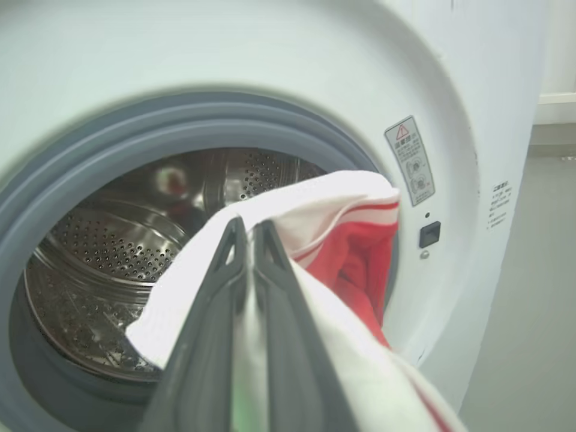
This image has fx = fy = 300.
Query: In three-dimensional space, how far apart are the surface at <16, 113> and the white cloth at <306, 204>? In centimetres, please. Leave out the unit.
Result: 14.4
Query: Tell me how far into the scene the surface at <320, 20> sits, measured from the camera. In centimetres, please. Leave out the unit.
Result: 16.5
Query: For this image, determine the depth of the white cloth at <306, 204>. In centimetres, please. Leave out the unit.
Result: 11.3
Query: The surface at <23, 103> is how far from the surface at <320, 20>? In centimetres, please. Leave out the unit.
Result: 16.0
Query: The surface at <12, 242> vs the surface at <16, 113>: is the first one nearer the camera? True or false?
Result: False
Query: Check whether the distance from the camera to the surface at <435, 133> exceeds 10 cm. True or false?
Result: True
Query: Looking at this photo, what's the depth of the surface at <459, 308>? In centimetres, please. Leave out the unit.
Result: 34.6
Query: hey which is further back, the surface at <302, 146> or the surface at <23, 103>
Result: surface at <302, 146>
